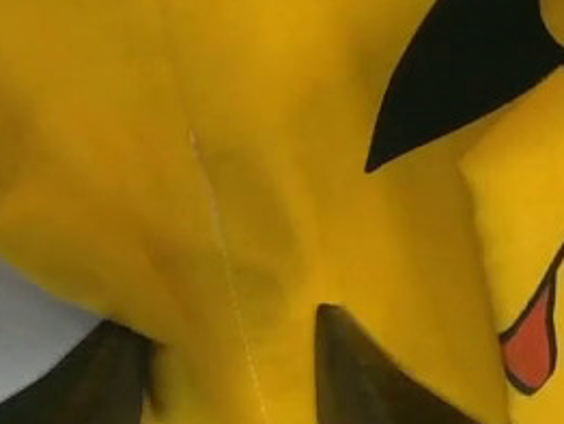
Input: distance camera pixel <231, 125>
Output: Roughly 12.6 cm from the viewpoint.
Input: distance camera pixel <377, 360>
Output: Roughly 11.3 cm from the viewpoint.
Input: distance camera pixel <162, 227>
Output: Roughly 12.7 cm from the viewpoint.
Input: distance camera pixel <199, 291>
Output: Roughly 13.5 cm from the viewpoint.
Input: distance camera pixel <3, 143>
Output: Roughly 11.2 cm from the viewpoint.
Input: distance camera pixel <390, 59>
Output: Roughly 13.5 cm from the viewpoint.
